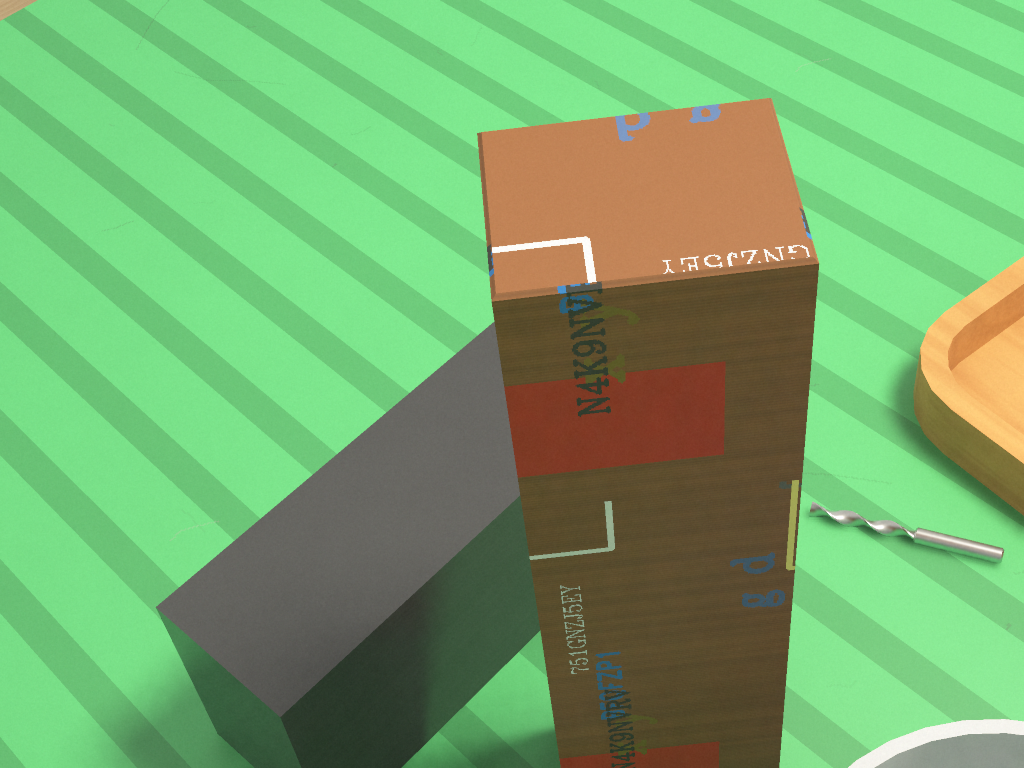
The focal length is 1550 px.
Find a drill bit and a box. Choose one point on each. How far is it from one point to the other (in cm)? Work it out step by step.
Drill bit: at (916, 534), depth ≈ 43.1 cm
Box: at (656, 420), depth ≈ 25.4 cm
Offset in the image plane ≈ 9.6 cm
Depth offset = 43.1 - 25.4 = 17.7 cm
Distance = √(offset in the image plane² + depth offset²) = √(9.6² + 17.7²) = 20.1 cm
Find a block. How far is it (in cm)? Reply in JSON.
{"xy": [370, 586], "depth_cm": 36.6}
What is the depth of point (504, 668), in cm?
42.0
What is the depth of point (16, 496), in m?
0.476
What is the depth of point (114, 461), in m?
0.481
